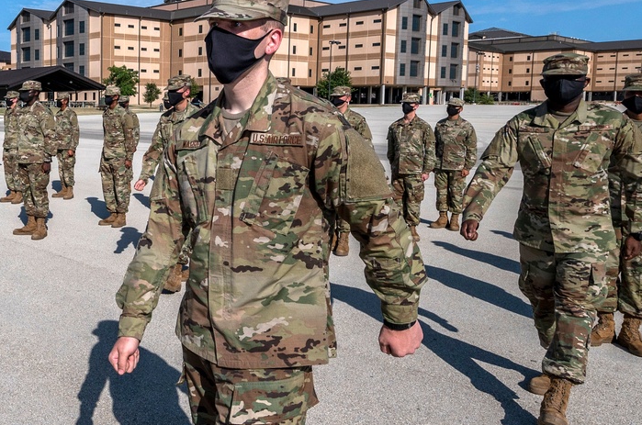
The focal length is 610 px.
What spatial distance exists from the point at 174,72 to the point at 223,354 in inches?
3244

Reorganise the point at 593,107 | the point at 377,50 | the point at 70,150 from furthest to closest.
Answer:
the point at 377,50, the point at 70,150, the point at 593,107

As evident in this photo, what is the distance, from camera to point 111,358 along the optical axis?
2.29 m

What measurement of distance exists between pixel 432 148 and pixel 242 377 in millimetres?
8159

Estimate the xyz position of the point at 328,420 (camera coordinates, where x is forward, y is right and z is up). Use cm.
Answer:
(382, 5, -129)

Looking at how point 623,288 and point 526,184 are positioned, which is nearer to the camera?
point 526,184

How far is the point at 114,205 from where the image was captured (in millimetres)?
9965

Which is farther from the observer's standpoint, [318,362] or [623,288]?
[623,288]

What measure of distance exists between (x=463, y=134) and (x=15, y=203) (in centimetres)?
859

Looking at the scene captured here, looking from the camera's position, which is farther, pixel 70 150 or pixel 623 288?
pixel 70 150

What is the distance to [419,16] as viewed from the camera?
7323cm

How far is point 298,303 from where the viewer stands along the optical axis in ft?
7.36

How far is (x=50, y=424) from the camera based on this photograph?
3807 mm

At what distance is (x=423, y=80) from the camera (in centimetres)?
7550

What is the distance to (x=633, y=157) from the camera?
441 centimetres

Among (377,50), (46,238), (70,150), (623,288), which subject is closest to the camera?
(623,288)

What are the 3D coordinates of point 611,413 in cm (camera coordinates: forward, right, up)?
(391, 188, -130)

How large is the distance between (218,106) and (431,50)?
7773 centimetres

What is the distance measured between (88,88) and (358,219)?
55.5 metres

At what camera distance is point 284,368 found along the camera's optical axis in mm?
2226

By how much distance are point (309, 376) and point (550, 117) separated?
264cm

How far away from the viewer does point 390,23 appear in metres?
71.7

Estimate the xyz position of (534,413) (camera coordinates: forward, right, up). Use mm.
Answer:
(3951, 1389, -1309)
